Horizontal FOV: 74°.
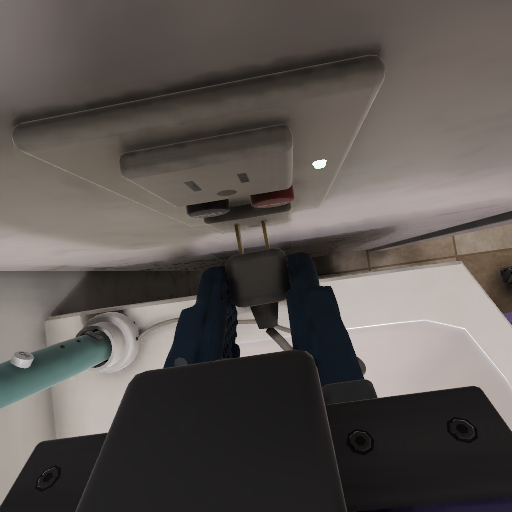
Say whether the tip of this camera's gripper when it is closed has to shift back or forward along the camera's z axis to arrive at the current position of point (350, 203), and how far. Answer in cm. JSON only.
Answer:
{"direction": "forward", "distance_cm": 5.9}

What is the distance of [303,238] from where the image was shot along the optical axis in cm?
42.1

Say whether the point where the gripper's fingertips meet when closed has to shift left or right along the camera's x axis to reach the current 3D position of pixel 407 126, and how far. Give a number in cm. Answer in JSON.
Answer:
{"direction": "right", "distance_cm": 4.2}

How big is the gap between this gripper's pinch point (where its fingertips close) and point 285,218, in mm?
33

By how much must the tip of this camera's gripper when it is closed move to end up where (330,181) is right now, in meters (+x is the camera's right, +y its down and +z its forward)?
(0.026, -0.042, -0.030)

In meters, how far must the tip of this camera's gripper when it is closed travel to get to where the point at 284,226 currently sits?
0.13

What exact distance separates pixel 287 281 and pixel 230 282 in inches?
0.99

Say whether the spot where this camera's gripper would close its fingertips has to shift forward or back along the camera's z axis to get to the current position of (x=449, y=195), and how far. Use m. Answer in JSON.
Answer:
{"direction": "forward", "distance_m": 0.084}

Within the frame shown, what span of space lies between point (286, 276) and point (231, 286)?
0.03 metres

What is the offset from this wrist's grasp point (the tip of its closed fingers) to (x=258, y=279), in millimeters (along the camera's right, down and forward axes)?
(-1, -3, -11)

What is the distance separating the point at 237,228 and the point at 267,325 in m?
0.05

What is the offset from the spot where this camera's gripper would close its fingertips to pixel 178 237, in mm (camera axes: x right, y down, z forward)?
(-62, -28, 102)

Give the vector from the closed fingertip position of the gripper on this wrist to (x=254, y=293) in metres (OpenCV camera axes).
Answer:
(-0.003, 0.003, -0.011)

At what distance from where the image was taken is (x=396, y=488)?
54 mm

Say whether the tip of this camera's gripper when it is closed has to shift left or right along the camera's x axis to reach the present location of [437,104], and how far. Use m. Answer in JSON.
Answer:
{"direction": "right", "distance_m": 0.045}

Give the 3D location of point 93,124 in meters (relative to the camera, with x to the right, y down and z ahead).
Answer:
(-0.031, -0.025, 0.065)

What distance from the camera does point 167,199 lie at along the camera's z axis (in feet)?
0.31

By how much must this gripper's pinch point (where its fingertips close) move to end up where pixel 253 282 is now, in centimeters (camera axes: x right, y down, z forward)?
(-0.3, -0.2, -1.1)

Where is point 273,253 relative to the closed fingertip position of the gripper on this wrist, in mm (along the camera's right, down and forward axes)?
(5, -15, -10)

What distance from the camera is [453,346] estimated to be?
332 millimetres
